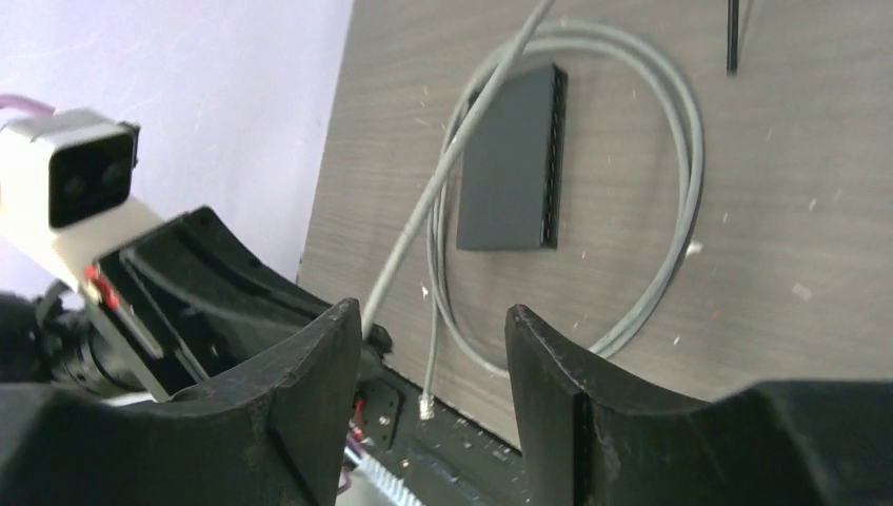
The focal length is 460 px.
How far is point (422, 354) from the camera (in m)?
0.49
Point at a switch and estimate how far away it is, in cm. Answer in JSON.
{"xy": [511, 158], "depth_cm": 40.2}
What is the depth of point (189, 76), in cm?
66.4
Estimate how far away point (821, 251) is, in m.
0.25
